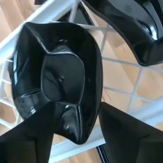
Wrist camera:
Operator: left/right distance from the fingertips to the small glossy black wavy-edged dish seen at 55,97
In cm, please.
Robot: left: 1.6 cm
